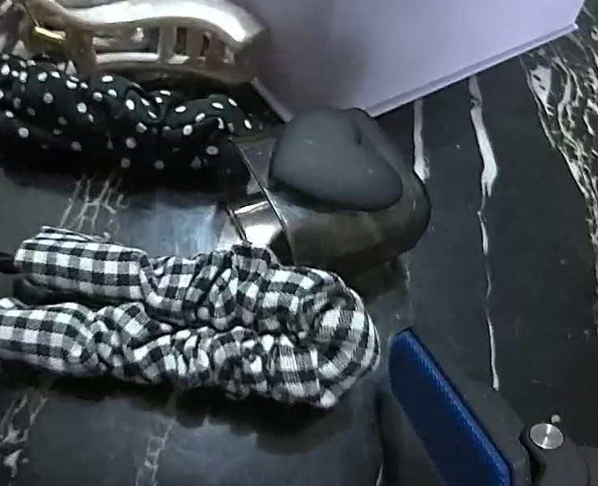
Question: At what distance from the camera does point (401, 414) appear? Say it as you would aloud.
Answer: thirteen centimetres

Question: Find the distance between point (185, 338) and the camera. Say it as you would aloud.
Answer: eleven centimetres

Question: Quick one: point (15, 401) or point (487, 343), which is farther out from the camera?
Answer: point (487, 343)

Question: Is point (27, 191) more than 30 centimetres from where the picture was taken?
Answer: no

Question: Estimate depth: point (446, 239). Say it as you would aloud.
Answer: sixteen centimetres

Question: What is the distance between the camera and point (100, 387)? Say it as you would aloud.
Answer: twelve centimetres

